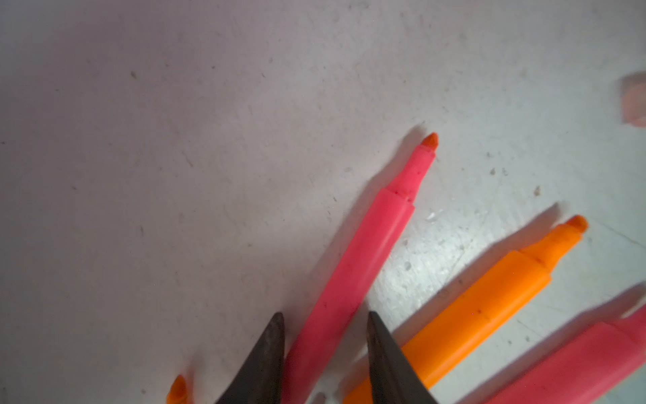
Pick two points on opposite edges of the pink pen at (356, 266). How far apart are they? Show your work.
True span ≈ 1.5 cm
Opposite edges: (341, 258), (375, 277)
Apparent span = √((375 - 341)² + (277 - 258)²) = 39 px
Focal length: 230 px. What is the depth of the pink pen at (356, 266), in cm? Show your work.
Distance from the camera = focal length × true span / apparent span = 230 × 1.5 / 39 = 8.8 cm
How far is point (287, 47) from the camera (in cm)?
8.9
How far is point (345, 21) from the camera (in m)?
0.088
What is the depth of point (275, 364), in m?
0.074
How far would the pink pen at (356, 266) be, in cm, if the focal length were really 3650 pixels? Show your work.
Distance from the camera = focal length × true span / apparent span = 3650 × 1.5 / 39 = 140.4 cm
